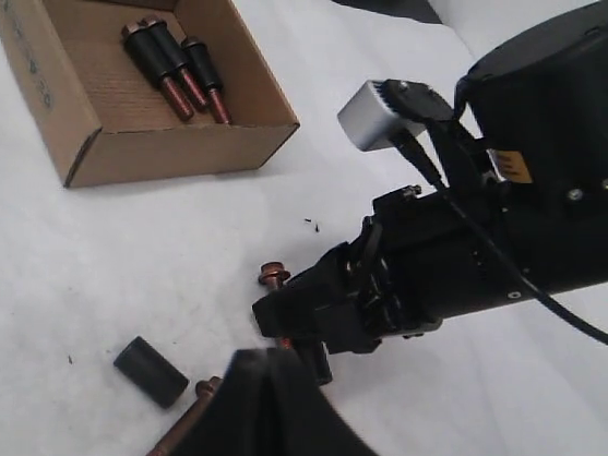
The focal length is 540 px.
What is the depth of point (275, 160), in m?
0.408
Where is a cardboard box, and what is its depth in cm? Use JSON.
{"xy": [95, 128], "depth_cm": 26.0}
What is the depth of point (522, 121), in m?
0.188
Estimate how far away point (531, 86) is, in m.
0.179
